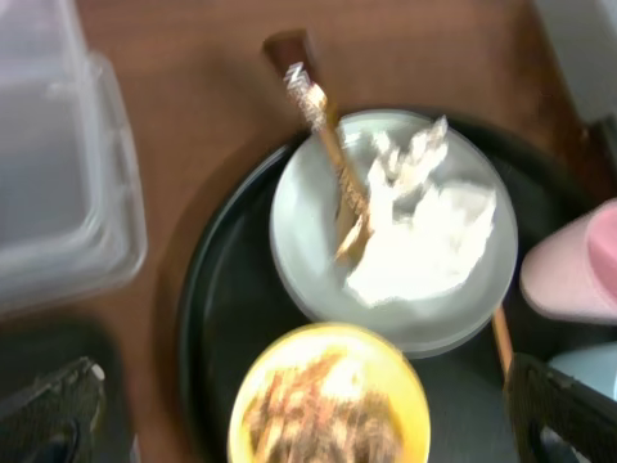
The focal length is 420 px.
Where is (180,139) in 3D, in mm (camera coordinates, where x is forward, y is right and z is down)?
(339, -104, -75)

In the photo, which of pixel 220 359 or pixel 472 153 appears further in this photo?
pixel 472 153

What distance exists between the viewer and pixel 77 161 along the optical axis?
0.318 metres

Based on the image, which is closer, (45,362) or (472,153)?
(45,362)

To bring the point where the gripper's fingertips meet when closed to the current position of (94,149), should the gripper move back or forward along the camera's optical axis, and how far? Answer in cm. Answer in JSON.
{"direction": "forward", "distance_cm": 12.3}

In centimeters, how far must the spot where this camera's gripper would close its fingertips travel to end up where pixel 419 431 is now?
19.9

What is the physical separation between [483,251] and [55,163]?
33.3 cm

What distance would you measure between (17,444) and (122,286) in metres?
0.248

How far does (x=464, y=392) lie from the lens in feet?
1.016

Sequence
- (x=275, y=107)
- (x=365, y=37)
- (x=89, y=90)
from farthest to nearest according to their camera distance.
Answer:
(x=365, y=37) → (x=275, y=107) → (x=89, y=90)

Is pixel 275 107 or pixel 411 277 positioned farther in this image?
pixel 275 107

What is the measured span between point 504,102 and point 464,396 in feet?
0.879

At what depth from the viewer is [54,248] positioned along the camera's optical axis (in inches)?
7.99

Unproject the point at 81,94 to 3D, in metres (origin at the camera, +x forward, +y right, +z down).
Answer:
(0.231, -0.127, -0.077)

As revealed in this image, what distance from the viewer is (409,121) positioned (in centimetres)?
34.0

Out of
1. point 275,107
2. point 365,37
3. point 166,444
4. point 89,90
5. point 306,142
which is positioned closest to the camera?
point 89,90

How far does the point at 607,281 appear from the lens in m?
0.294

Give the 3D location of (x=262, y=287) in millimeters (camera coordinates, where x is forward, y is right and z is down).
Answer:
(310, -34, 42)

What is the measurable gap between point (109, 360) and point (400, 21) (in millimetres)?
388

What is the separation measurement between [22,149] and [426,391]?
0.356 m

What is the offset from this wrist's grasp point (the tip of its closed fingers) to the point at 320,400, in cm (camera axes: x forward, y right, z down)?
(18.1, 1.0, 7.8)

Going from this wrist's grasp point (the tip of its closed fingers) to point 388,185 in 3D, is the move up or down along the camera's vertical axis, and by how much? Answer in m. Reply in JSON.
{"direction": "up", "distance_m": 0.069}

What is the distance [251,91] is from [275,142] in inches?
2.04

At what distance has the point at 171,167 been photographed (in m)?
0.331

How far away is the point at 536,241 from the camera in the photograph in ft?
1.154

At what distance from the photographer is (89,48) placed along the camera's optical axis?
0.351 m

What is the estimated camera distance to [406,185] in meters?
0.320
